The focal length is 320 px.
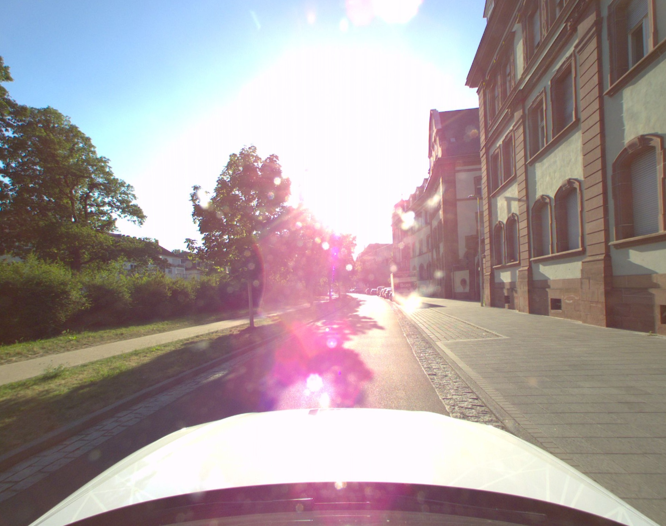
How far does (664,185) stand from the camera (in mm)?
7846

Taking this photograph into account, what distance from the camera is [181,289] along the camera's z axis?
17684 mm

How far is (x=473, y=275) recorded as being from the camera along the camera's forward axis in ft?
99.8

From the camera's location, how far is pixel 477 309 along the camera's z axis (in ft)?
60.9

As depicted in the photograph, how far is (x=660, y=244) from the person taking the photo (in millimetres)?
7960

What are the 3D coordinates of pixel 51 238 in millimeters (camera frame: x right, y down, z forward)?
(-31802, -2628, 36670)

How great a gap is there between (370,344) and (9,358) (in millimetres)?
9013

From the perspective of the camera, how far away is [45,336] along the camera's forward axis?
10.1 meters

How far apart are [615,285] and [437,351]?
244 inches

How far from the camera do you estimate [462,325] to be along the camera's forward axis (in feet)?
38.8

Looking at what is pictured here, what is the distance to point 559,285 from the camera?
12548 mm

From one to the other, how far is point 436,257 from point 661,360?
39599 millimetres

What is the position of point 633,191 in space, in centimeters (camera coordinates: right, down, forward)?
(829, -191, 920)

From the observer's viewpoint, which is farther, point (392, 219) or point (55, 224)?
point (392, 219)

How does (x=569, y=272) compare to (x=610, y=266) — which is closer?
(x=610, y=266)

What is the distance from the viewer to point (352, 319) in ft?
54.9

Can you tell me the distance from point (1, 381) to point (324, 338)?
721 cm

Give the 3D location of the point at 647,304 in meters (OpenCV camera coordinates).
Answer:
(7.95, 1.06, 8.22)

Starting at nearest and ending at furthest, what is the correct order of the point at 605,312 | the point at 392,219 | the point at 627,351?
the point at 627,351 < the point at 605,312 < the point at 392,219

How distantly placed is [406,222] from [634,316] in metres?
53.2

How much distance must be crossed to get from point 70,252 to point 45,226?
415 centimetres

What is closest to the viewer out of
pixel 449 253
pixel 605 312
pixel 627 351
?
pixel 627 351

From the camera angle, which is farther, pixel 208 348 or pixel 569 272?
pixel 569 272
